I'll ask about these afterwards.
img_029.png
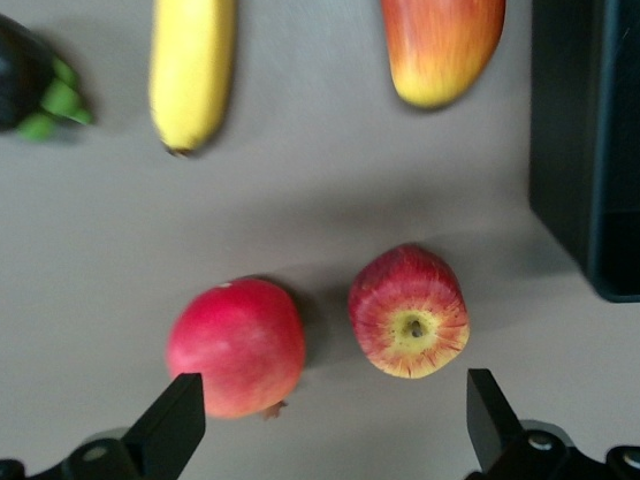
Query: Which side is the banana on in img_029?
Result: left
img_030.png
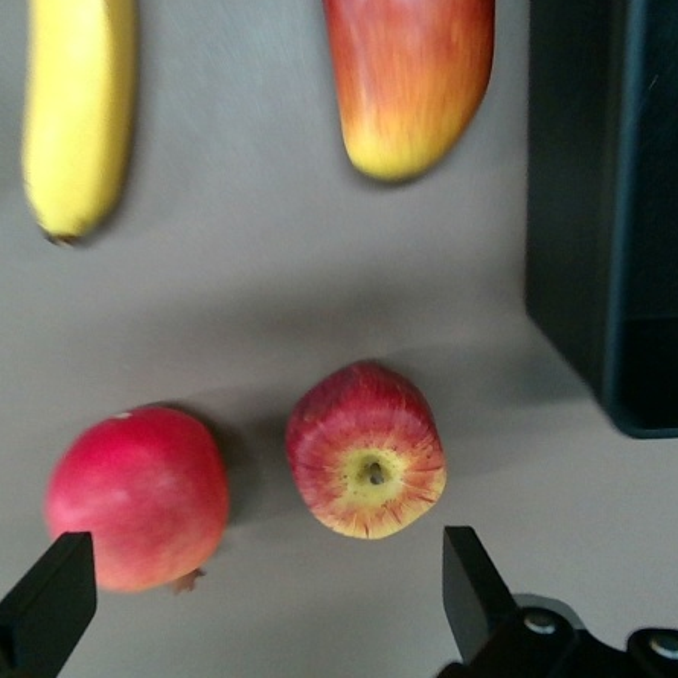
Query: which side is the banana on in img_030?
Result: left
